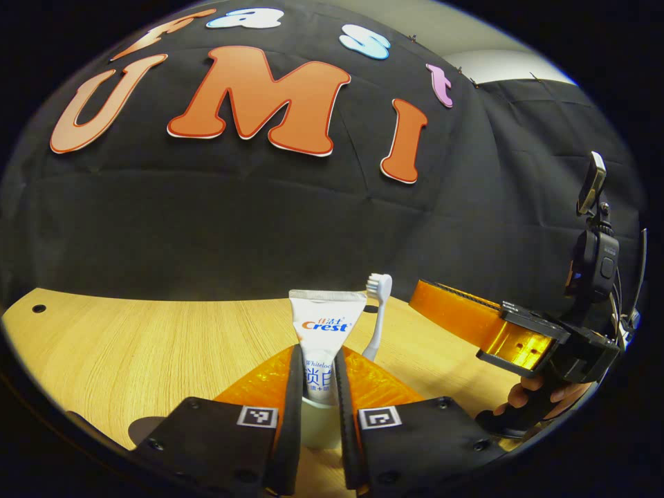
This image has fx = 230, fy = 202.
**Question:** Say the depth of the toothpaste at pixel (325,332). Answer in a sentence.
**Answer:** It's 13.4 cm away.

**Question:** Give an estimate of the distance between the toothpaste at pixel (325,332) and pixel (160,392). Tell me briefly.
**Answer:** Estimated: 27.7 cm.

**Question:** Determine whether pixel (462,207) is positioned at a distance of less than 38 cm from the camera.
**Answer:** no

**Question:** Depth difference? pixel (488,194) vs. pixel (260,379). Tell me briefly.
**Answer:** Something like 64.9 cm.

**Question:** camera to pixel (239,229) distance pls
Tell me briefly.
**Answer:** Around 46.4 cm.

